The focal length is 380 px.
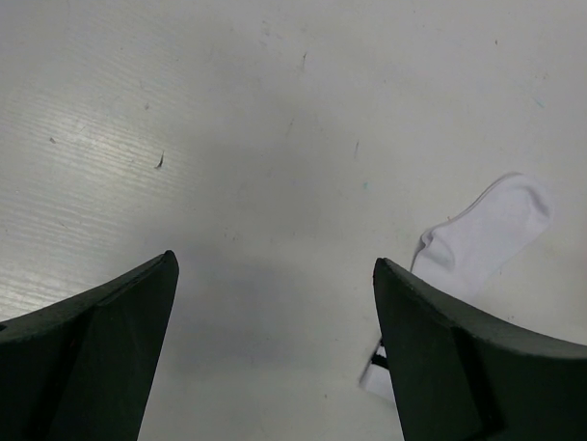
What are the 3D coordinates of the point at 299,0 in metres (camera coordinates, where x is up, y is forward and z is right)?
(0.181, 0.308, 0.005)

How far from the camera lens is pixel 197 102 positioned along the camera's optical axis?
282 mm

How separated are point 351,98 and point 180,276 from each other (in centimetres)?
20.7

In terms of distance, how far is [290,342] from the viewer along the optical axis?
319mm

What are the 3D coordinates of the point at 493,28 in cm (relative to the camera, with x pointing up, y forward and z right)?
(20.0, 39.1, 20.9)

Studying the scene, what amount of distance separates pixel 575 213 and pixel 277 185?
384 mm

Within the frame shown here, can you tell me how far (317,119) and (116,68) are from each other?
6.19 inches

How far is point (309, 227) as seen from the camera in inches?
12.65

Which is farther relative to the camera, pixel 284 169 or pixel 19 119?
pixel 284 169

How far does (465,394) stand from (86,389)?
82 millimetres

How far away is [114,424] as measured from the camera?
9.8 centimetres

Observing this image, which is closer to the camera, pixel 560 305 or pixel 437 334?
pixel 437 334

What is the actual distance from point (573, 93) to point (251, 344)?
462 mm

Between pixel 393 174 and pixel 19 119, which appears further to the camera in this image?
pixel 393 174

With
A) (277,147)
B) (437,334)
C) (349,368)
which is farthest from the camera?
(349,368)

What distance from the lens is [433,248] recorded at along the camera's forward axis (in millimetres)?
372

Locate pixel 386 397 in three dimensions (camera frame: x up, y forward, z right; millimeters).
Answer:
(-169, 359, 89)

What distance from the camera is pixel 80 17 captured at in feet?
0.822

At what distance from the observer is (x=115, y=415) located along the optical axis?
0.099 m

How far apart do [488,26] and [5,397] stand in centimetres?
47.1

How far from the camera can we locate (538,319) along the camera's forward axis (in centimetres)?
43.6

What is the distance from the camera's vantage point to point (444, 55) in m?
0.368

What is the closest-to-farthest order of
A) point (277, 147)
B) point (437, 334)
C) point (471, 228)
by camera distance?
point (437, 334), point (277, 147), point (471, 228)
